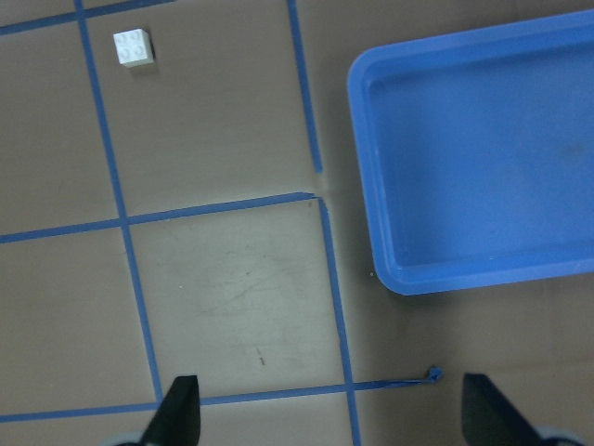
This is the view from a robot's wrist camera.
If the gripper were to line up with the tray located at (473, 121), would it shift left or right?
Right.

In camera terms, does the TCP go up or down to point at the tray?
Up.

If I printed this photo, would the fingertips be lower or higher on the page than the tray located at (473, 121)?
Lower.

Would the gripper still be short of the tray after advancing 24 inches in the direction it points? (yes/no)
No.

